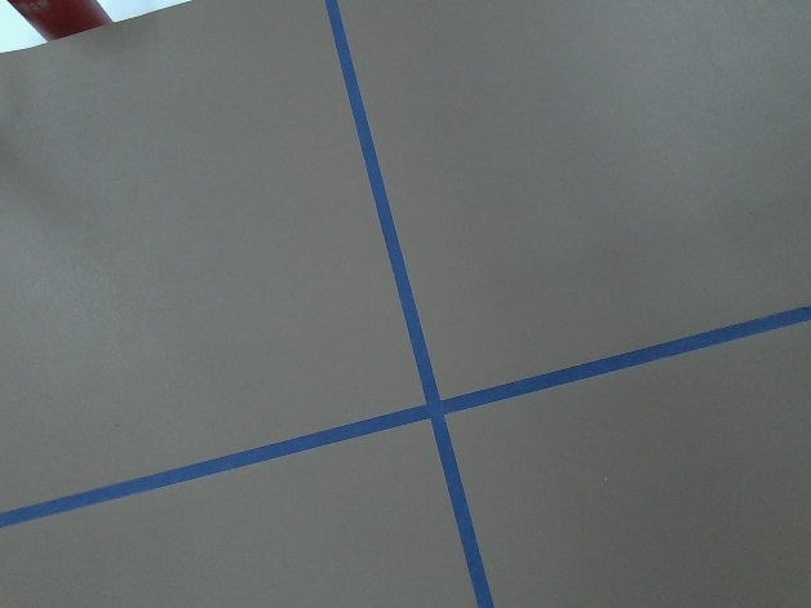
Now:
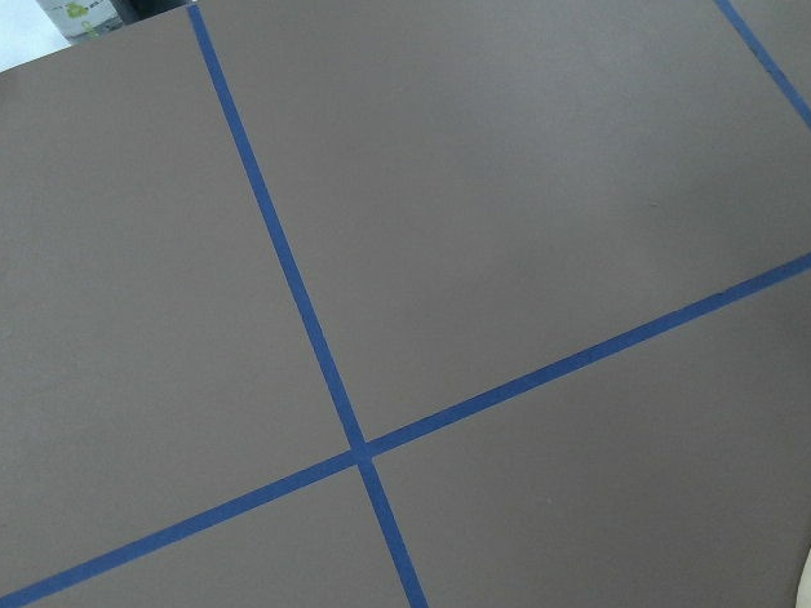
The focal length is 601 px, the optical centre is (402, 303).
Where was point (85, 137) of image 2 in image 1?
[214, 84]
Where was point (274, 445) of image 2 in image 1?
[357, 390]
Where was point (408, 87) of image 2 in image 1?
[522, 66]
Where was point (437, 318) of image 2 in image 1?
[521, 294]
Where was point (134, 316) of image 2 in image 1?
[244, 256]
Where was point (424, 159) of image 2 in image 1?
[528, 140]
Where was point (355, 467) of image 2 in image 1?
[429, 421]
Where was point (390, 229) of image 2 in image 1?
[487, 204]
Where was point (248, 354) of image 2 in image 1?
[342, 304]
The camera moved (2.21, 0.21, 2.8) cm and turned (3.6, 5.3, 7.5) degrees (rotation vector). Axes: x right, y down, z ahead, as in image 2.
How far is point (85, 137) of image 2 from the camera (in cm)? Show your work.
Same point in image 1: (214, 84)
Lens distortion: small
Corrected for the turn = (214, 84) rotated by (-3.6, -5.3, -7.5) degrees = (130, 149)
Disparity in x = 130 - 85 = 45 px
Pixels from centre = 130 - 402 = -272 px
Depth = (focal length * move right - pixels from centre * move ahead) / disparity = (601 * 2.21 - (-272) * 2.8) / 45 = (1328.21 - (-761.6)) / 45 = 2089.81 / 45 = 46.4 cm
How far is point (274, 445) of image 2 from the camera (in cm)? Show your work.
Same point in image 1: (357, 390)
Lens distortion: small
Corrected for the turn = (357, 390) rotated by (-3.6, -5.3, -7.5) degrees = (314, 439)
Disparity in x = 314 - 274 = 40 px
Pixels from centre = 314 - 402 = -88 px
Depth = (focal length * move right - pixels from centre * move ahead) / disparity = (601 * 2.21 - (-88) * 2.8) / 40 = (1328.21 - (-246.4)) / 40 = 1574.61 / 40 = 39.4 cm
